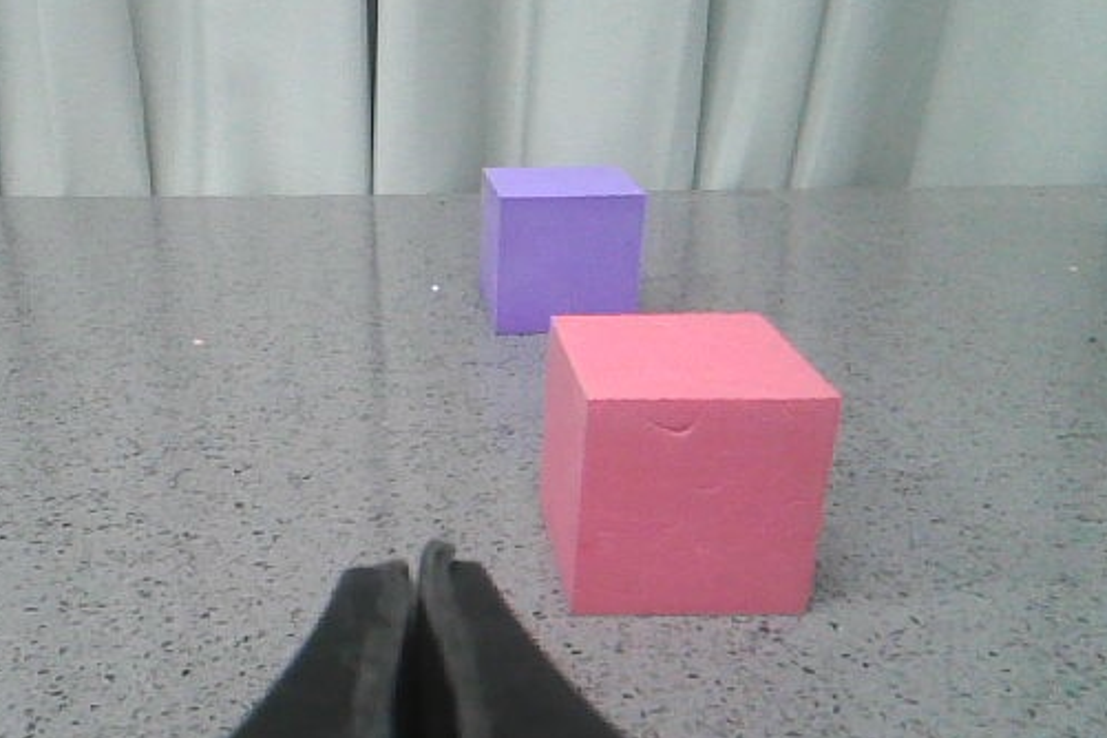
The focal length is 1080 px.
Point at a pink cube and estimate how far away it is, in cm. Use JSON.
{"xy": [690, 423], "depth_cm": 25.1}
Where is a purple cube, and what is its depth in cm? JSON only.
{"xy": [564, 228], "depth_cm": 44.5}
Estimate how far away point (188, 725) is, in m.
0.235
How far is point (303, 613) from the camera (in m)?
0.273
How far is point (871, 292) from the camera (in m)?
0.515
